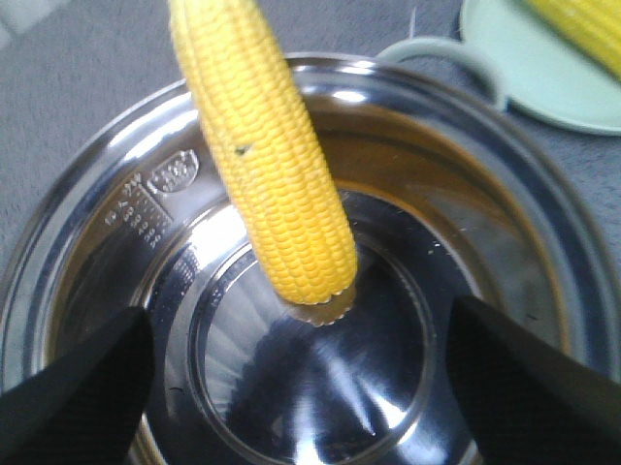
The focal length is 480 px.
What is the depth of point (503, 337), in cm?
9.3
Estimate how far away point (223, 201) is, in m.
0.279
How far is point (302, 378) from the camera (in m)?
0.255
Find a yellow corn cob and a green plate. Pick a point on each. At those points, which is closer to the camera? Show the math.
Yellow corn cob: at (255, 121), depth ≈ 19.5 cm
Green plate: at (555, 82), depth ≈ 35.5 cm
Compare the depths: 19.5 < 35.5
Answer: yellow corn cob
